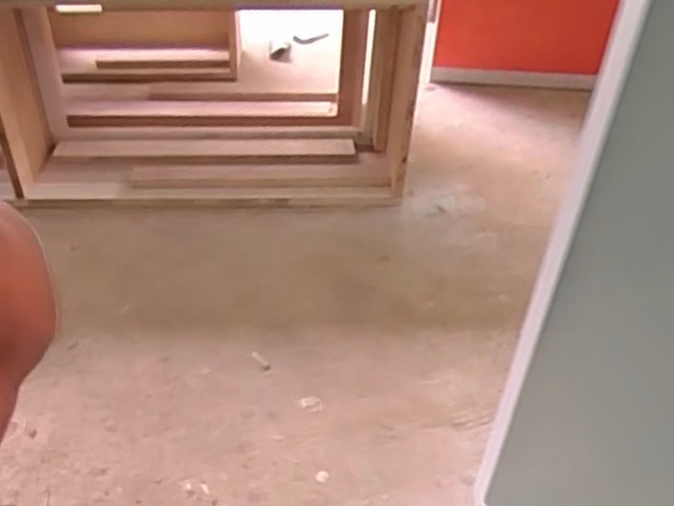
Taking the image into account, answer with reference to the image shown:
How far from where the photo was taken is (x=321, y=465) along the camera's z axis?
744mm

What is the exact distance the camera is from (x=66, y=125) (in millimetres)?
1208

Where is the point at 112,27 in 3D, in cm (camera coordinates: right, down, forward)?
(-52.3, -52.6, 154.5)

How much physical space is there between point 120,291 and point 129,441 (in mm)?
249

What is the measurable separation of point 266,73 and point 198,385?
99.1 cm

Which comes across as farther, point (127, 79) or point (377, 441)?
point (127, 79)

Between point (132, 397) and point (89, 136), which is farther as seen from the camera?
point (89, 136)

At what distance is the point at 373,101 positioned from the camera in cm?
121.8

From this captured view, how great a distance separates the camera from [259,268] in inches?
39.23

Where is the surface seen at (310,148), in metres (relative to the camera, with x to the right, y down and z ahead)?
(-0.050, -0.191, 1.239)

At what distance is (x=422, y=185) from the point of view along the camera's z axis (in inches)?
47.39

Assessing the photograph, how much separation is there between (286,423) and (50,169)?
0.678 metres

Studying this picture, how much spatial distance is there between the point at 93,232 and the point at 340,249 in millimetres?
396

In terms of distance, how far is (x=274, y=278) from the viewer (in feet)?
3.222

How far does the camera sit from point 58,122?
1.196 metres

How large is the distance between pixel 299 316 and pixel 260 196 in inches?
10.98

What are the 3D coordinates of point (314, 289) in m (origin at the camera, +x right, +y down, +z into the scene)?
(-0.033, 0.053, 0.974)

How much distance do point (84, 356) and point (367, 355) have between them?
36.9cm

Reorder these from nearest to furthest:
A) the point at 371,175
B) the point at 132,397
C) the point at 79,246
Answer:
1. the point at 132,397
2. the point at 79,246
3. the point at 371,175

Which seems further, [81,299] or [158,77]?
[158,77]

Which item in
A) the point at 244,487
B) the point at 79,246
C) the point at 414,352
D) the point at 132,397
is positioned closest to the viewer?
the point at 244,487

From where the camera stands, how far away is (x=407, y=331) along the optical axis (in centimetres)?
92.1

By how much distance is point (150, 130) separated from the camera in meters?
1.241
